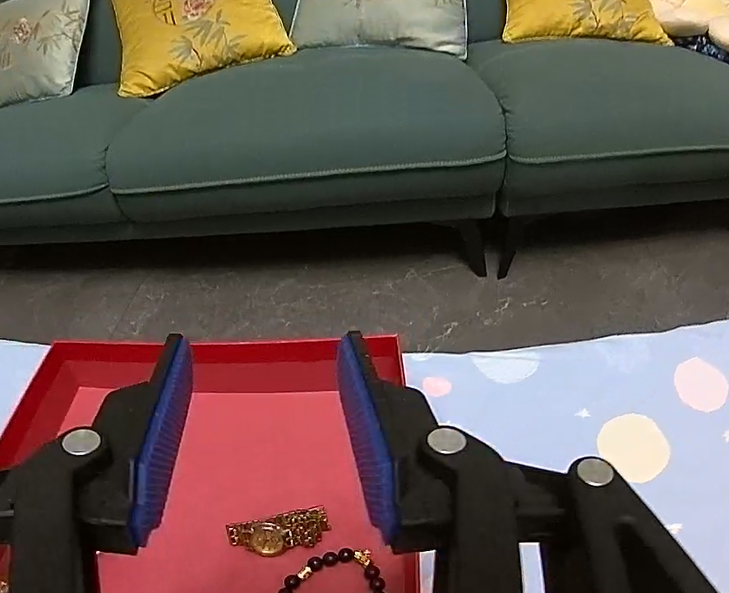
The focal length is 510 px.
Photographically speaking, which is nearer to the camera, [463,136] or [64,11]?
[463,136]

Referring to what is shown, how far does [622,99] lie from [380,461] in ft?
2.955

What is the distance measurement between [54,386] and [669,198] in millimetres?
1001

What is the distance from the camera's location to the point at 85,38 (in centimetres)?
109.0

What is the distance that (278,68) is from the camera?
95.3 cm

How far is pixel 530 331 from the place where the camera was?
899mm

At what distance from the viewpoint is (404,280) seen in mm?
1039

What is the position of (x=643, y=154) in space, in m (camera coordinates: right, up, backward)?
(0.494, 0.217, -0.758)

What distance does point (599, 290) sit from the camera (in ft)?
3.142

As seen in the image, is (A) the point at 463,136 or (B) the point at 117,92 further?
(B) the point at 117,92

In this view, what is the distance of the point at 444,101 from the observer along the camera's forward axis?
2.628 ft

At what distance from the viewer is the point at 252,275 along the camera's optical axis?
1085 millimetres

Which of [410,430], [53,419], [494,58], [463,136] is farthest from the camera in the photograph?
[494,58]

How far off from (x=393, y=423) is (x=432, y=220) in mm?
841

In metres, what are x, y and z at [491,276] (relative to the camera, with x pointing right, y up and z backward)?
(0.263, 0.034, -1.023)

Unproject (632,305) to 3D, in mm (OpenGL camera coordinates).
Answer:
(539, -38, -914)

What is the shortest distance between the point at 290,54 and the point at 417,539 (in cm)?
113.2

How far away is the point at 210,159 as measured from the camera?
78.7 cm

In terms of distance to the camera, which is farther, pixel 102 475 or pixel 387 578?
pixel 387 578

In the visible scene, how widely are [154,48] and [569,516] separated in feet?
3.948

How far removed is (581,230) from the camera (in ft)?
3.659

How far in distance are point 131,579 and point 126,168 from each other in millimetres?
751

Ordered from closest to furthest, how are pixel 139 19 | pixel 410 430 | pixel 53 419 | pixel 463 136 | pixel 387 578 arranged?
pixel 410 430
pixel 387 578
pixel 53 419
pixel 463 136
pixel 139 19
